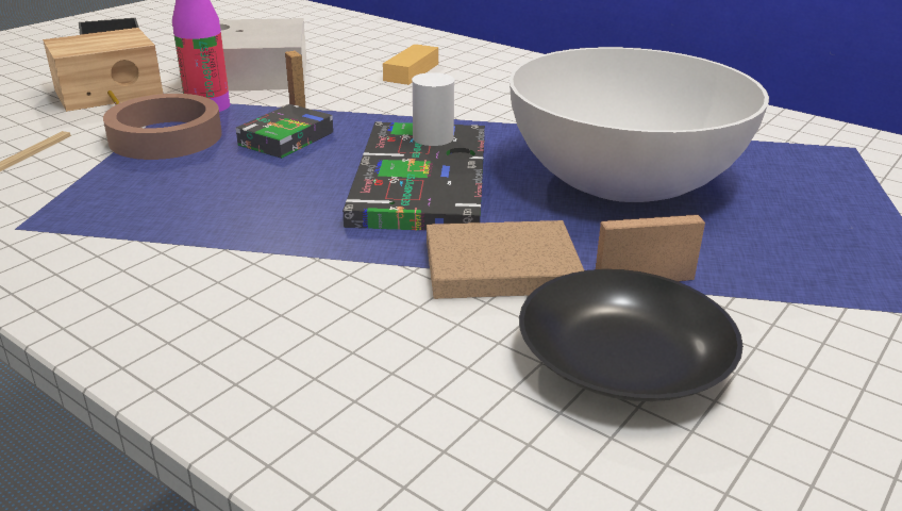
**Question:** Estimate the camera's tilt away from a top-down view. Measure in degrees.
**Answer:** 59

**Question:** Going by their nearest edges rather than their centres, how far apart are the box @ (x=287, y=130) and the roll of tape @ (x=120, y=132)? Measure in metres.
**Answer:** 0.022

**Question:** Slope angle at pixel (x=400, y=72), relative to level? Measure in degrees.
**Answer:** 90

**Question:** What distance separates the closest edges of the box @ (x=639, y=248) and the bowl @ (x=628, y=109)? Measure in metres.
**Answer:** 0.056

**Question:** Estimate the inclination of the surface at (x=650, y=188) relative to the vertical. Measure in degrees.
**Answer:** 38

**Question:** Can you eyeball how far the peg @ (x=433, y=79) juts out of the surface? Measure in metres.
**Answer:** 0.052

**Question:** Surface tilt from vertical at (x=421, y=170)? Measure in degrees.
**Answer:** 90

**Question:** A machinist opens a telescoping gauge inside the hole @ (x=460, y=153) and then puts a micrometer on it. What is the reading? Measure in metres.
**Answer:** 0.024

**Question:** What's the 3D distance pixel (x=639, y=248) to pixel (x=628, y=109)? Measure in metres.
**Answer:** 0.243

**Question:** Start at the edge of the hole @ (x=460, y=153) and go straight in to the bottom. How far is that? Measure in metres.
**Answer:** 0.004

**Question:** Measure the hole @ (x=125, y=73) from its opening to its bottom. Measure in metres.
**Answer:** 0.009

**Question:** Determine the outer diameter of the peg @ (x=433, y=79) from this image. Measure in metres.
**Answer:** 0.035

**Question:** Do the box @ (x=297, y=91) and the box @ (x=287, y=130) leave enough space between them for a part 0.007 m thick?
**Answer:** No

